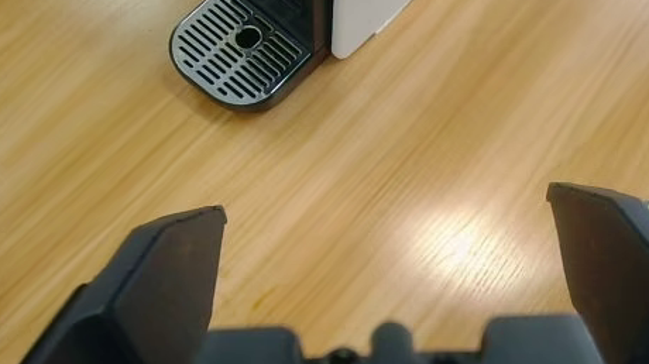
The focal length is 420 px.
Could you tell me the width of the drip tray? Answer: roughly 85 millimeters
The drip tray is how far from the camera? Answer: roughly 297 millimeters
